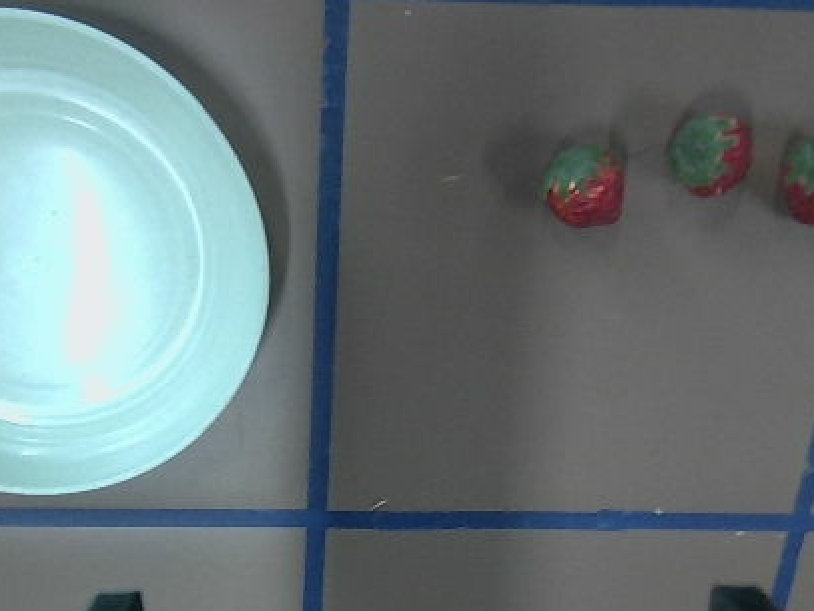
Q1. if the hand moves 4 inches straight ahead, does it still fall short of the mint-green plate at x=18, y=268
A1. yes

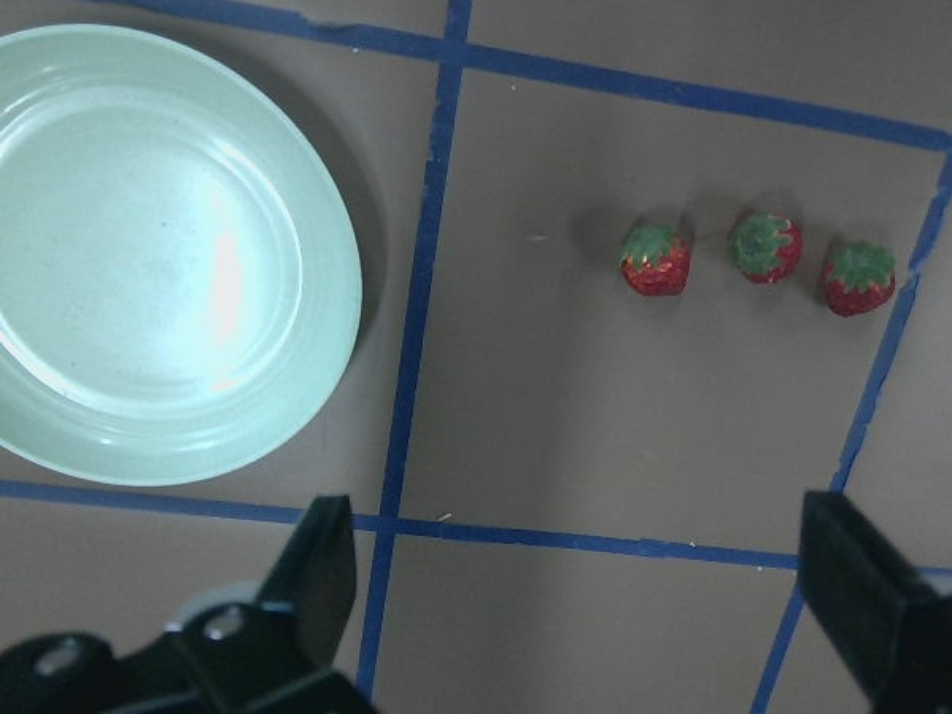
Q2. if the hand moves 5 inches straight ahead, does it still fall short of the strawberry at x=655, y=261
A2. yes

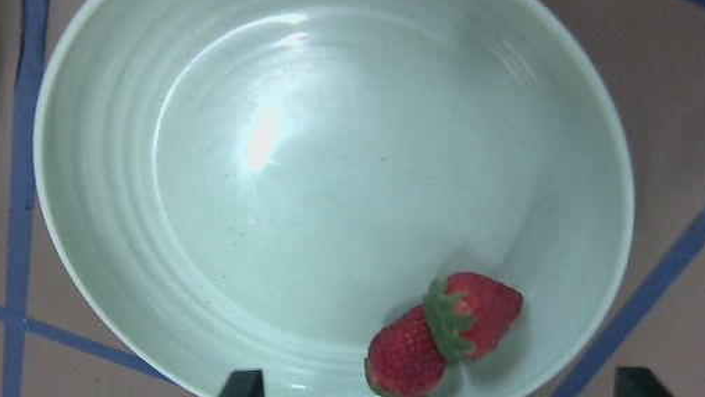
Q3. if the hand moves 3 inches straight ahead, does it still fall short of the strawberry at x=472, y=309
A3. no

